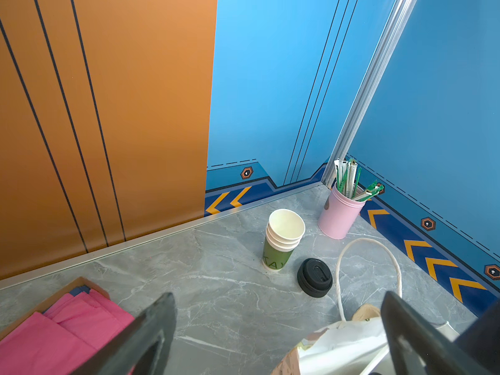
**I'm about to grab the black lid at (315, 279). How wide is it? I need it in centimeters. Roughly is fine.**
roughly 9 cm

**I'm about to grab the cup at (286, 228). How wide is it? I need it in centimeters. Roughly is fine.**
roughly 8 cm

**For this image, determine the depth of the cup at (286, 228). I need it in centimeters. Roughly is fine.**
The cup at (286, 228) sits about 49 cm away.

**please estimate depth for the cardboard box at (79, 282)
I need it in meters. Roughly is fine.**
Around 0.38 m.

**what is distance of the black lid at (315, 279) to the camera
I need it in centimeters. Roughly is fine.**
The depth is 52 cm.

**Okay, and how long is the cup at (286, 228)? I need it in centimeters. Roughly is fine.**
Best guess, 15 cm.

